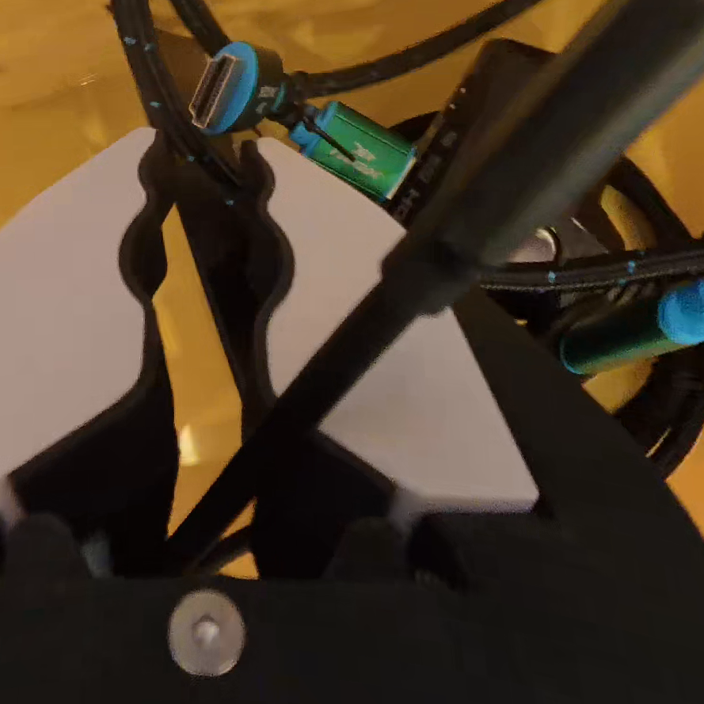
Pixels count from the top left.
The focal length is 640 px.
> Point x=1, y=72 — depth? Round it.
roughly 6 inches
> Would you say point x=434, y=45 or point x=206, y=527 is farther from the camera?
point x=434, y=45
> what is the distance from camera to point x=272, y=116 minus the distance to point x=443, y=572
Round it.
roughly 3 inches
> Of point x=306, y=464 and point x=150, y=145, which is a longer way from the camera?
point x=150, y=145
